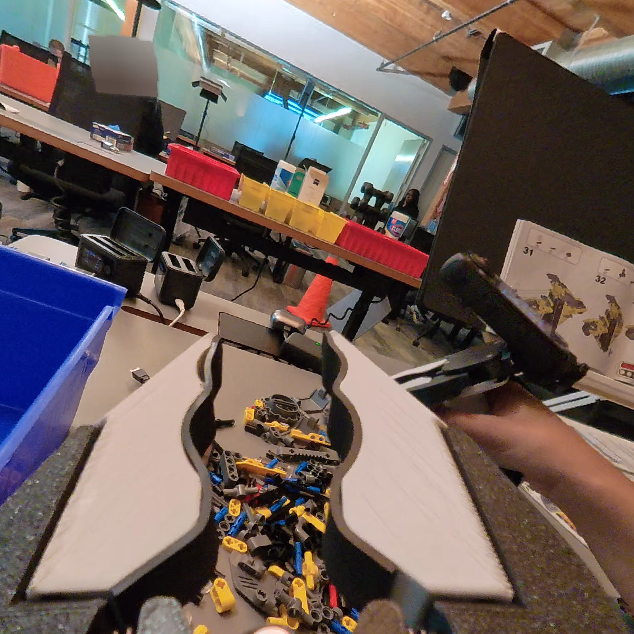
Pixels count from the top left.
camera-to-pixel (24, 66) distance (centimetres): 362.9
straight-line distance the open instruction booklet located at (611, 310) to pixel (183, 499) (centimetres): 58.0
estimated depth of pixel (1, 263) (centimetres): 23.7
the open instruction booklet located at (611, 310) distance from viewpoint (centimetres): 52.7
